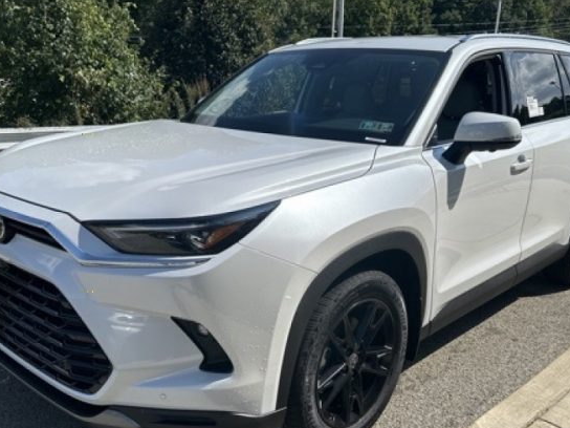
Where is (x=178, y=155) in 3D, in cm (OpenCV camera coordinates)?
(-48, -26, 282)

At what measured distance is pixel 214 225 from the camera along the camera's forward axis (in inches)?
86.4

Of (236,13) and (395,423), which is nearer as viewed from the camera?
(395,423)

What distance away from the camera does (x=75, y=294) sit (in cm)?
221

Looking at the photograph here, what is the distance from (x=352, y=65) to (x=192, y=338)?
210 centimetres

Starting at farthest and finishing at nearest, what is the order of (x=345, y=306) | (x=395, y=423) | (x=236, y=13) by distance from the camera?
(x=236, y=13) → (x=395, y=423) → (x=345, y=306)

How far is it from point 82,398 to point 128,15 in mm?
9564

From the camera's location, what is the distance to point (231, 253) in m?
2.20

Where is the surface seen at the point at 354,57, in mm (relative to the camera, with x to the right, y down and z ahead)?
(412, -924, 3730)

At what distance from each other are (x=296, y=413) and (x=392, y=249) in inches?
32.7

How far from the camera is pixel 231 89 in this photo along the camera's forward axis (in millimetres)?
4124

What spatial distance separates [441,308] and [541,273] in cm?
215

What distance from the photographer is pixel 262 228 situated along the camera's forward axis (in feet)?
7.44

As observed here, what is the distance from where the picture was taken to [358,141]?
10.2 feet

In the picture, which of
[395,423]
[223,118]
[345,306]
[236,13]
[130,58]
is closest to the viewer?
[345,306]

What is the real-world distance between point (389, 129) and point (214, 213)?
4.16 feet

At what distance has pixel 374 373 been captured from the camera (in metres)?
2.92

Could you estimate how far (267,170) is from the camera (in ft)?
8.34

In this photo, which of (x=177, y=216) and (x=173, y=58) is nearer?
(x=177, y=216)

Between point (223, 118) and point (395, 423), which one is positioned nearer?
point (395, 423)

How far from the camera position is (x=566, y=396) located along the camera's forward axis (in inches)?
130

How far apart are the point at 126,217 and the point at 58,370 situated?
2.30 ft

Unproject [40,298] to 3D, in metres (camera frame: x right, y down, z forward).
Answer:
(-0.94, 0.33, 2.41)
